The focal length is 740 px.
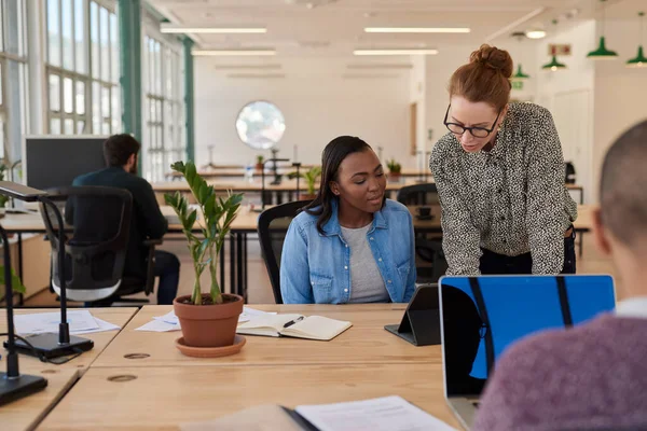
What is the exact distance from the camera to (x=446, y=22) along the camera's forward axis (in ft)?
35.7

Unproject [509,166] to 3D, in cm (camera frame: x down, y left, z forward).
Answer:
(-14, -54, 212)

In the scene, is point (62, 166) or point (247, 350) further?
point (62, 166)

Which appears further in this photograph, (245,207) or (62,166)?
(245,207)

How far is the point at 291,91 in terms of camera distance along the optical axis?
1642 centimetres

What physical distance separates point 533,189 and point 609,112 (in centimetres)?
981

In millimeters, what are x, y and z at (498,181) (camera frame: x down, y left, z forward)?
(-98, -506, 2129)

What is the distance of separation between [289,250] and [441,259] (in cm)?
213

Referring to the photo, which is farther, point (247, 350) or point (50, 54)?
point (50, 54)

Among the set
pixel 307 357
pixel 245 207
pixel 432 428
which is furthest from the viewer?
pixel 245 207

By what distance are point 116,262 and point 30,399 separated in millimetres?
2329

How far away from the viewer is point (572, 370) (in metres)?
0.63

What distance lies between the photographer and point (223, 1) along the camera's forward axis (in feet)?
30.1

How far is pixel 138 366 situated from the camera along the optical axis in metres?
1.53

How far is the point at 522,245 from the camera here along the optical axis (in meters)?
2.24

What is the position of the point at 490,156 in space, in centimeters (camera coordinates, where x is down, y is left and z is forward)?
(-17, -48, 214)

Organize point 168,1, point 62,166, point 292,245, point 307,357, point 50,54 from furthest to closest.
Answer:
1. point 168,1
2. point 50,54
3. point 62,166
4. point 292,245
5. point 307,357

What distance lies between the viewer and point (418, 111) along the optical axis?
15.4 m

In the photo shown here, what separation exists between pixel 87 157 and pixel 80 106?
395 cm

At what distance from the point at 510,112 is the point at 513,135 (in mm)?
77

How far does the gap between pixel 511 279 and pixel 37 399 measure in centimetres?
90

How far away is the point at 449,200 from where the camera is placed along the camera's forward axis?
2.15m

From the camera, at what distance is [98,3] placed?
873 cm
